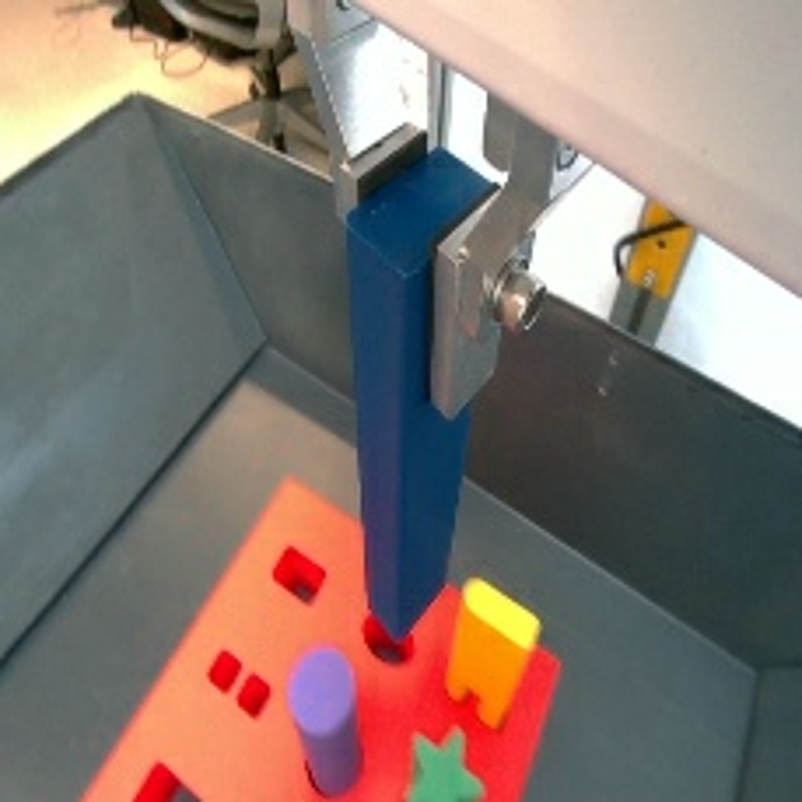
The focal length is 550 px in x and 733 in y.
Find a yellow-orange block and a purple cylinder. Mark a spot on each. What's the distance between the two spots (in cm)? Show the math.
Yellow-orange block: at (495, 639), depth ≈ 28.4 cm
Purple cylinder: at (323, 684), depth ≈ 26.4 cm
Difference across the image ≈ 8.7 cm
Depth difference = 28.4 − 26.4 = 2.0 cm
Total distance = √(difference across the image² + depth difference²) = √(8.7² + 2.0²) = 8.9 cm
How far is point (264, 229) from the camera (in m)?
0.51
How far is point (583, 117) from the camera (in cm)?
7.4
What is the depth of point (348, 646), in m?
0.38
